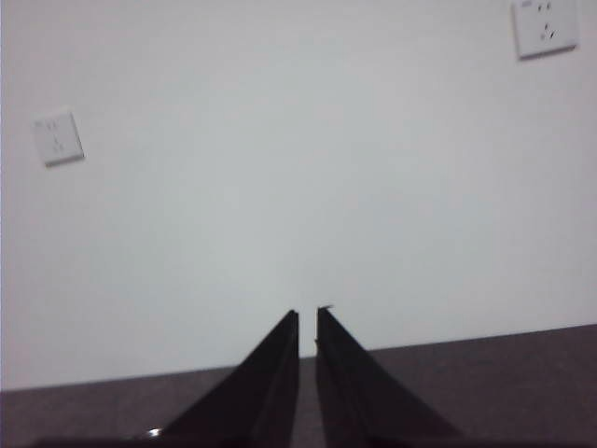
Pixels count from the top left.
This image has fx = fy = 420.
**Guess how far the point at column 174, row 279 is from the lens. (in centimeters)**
~82.5 cm.

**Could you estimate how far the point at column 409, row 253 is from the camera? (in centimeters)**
~75.7 cm.

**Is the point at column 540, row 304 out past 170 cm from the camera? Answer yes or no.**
No.

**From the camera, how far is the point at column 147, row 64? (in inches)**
~29.3 in.

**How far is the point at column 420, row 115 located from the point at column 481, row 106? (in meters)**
~0.098 m.

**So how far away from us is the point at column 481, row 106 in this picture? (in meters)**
~0.692 m.

